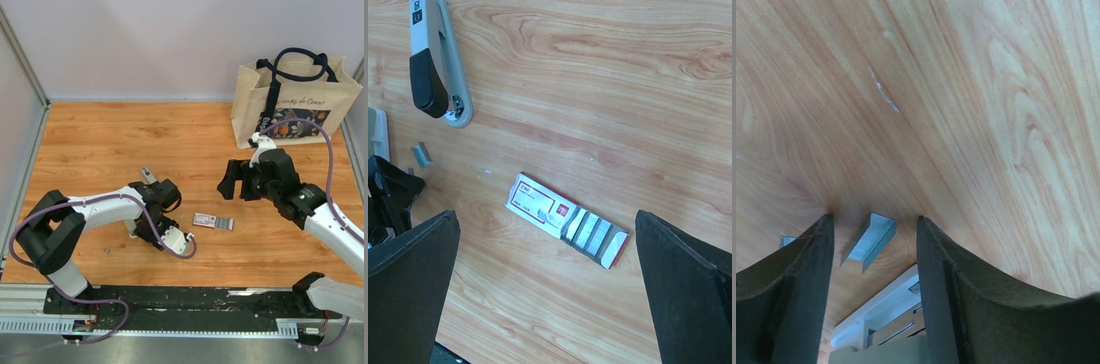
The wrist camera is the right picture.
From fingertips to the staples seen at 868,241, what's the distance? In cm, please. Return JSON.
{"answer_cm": 1.4}

